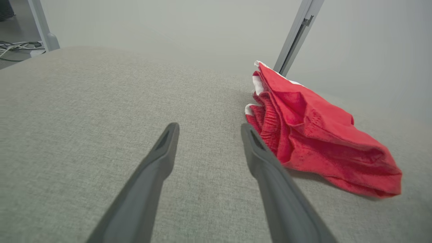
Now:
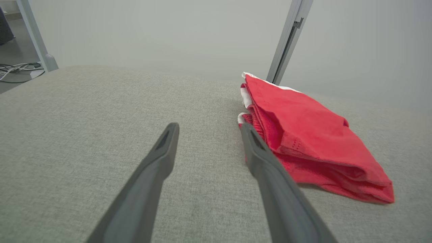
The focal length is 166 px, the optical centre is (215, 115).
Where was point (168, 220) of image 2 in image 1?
[175, 202]
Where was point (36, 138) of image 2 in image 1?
[41, 114]
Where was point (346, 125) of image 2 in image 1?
[352, 122]
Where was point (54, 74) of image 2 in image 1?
[56, 53]
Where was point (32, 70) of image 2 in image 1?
[33, 49]
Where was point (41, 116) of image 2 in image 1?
[46, 92]
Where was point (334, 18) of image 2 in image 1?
[344, 18]
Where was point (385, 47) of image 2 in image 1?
[392, 52]
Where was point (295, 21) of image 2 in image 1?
[304, 19]
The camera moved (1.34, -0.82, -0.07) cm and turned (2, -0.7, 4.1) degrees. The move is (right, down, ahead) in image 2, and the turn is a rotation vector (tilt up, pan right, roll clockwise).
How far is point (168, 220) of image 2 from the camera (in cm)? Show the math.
Same point in image 1: (175, 202)
Lens distortion: small
Without the rotation = (175, 202) rotated by (-2, 0.7, -4.1) degrees = (183, 212)
Shift in x = 183 - 168 = 15 px
Pixels from centre = 183 - 215 = -32 px
Depth = (focal length * move right - pixels from centre * move ahead) / shift = (166 * 1.34 - (-32) * (-0.07)) / 15 = (222.44 - 2.24) / 15 = 220.2 / 15 = 14.7 cm
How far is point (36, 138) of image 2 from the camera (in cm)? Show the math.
Same point in image 1: (41, 114)
Lens distortion: too large to triangulate
Estimated depth: about 19.7 cm
